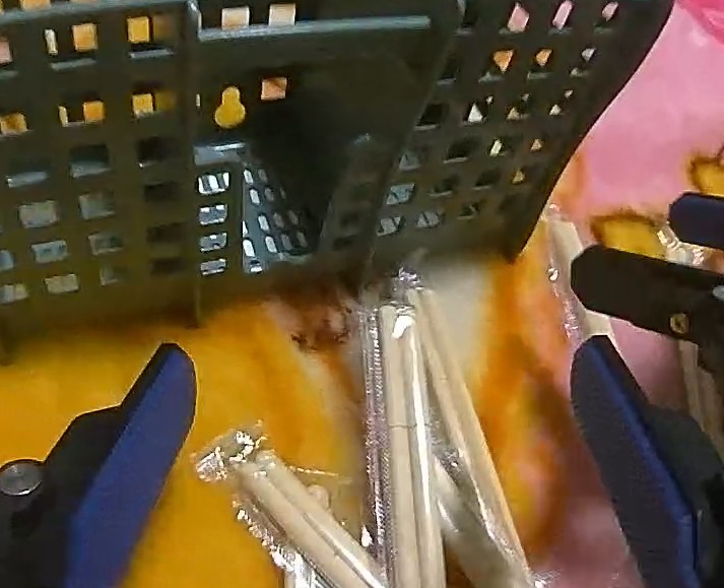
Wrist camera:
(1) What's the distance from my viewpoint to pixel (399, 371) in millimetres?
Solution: 162 mm.
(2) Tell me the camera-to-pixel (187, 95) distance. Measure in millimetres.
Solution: 106 mm.
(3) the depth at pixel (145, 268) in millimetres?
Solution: 153 mm.
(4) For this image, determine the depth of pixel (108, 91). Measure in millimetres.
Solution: 102 mm.
